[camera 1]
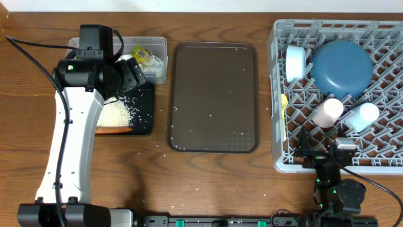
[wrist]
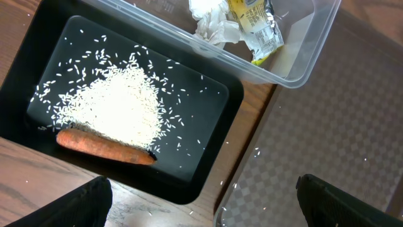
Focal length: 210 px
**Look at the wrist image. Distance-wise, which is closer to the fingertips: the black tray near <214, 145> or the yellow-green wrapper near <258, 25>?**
black tray

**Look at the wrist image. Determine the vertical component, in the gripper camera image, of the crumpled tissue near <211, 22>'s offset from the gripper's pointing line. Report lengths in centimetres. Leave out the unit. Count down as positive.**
-6.2

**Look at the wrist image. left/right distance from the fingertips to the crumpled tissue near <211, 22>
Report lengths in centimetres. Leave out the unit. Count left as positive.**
-1.1

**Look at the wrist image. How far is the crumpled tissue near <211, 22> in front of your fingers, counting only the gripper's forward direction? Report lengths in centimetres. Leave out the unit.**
21.6

